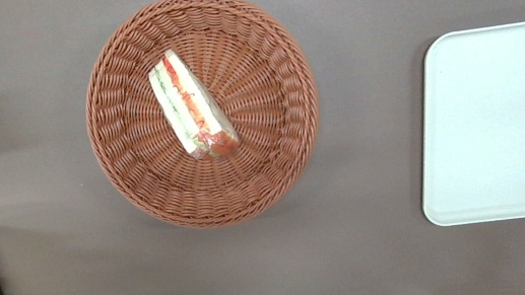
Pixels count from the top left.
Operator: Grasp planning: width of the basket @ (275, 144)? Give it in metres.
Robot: The basket @ (275, 144): about 0.287m.
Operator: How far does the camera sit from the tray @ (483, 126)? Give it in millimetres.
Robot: Close to 534mm.
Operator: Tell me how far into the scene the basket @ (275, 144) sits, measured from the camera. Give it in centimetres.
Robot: Close to 53.8cm.
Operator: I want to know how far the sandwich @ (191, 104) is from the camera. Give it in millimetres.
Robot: 445mm or so.
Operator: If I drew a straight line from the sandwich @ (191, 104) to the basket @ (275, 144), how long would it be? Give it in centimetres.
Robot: Straight line: 14.8cm.
